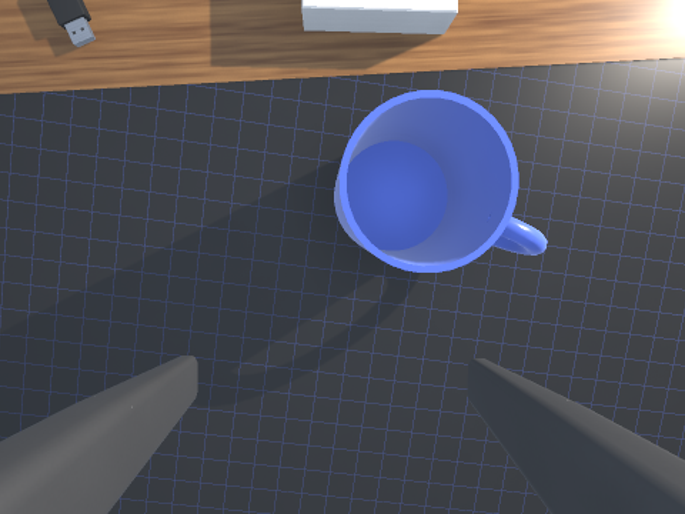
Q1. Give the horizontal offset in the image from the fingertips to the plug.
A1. left 152 mm

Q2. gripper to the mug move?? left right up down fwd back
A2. right 62 mm, up 88 mm and forward 100 mm

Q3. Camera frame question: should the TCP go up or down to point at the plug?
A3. up

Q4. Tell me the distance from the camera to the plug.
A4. 237 mm

